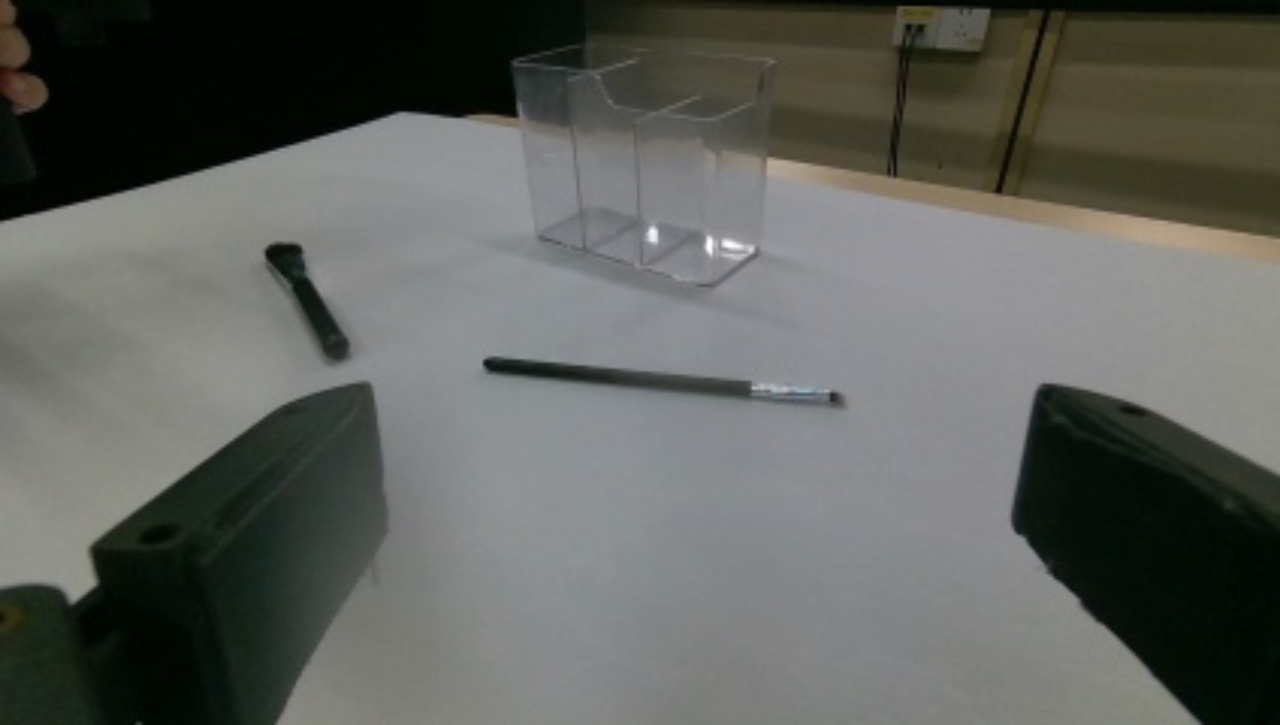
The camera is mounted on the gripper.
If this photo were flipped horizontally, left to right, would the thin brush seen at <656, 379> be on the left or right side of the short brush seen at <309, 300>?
left
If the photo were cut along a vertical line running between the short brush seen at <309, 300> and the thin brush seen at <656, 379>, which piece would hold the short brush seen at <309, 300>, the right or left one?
left
